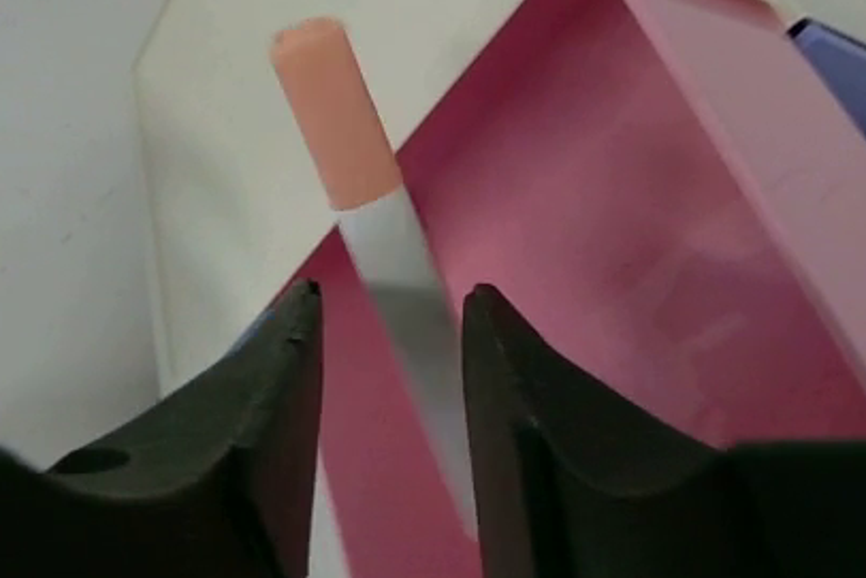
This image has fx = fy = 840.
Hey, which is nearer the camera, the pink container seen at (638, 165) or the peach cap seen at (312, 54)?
the peach cap

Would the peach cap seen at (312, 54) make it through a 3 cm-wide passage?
yes

